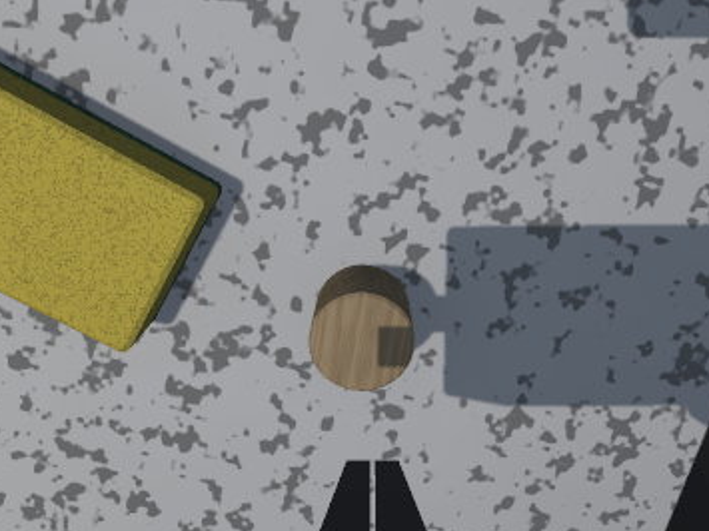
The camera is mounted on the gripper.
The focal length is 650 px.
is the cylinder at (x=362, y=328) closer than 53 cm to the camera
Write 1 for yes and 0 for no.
1
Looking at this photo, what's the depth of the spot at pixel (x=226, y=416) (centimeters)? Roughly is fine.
28 cm
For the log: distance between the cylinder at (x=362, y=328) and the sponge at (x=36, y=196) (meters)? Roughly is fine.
0.12 m
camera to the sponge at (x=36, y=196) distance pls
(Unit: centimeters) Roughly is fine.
22 cm
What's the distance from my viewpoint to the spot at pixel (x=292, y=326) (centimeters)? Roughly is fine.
27 cm
